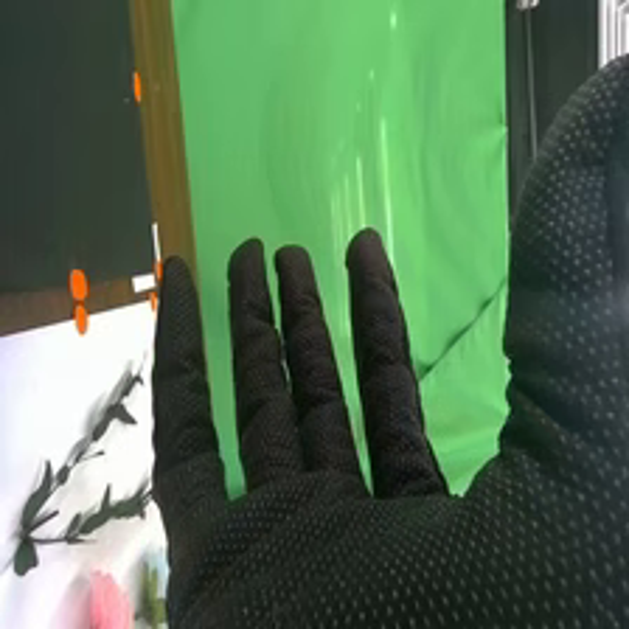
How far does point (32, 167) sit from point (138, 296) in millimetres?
121

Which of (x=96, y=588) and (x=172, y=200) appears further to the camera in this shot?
(x=172, y=200)

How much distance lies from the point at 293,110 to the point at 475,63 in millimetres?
783

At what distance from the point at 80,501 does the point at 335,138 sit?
1.122m

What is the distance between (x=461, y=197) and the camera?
1.356 meters

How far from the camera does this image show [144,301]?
0.325 m

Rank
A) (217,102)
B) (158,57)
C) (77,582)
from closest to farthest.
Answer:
(77,582) → (158,57) → (217,102)

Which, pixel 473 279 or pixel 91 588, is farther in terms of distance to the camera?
pixel 473 279

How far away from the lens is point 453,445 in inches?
57.06

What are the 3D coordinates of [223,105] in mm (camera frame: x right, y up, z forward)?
(-348, 430, 1167)

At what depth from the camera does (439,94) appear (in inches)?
51.13

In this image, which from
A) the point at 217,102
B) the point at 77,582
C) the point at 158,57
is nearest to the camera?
the point at 77,582

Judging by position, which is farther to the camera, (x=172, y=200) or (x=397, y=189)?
(x=397, y=189)

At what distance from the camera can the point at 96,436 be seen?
241mm

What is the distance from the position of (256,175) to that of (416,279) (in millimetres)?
700

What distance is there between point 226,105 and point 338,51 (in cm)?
43.7

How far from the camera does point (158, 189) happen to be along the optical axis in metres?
0.377

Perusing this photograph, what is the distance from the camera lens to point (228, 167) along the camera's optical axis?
1.187 m

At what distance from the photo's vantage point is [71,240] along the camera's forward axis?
0.231 metres

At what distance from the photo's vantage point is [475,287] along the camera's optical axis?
4.603 ft

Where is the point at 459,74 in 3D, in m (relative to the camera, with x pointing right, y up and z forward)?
(0.588, 0.557, 1.310)

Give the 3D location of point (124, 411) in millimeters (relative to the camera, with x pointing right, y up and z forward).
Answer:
(-169, -49, 277)

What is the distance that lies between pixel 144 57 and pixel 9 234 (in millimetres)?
233
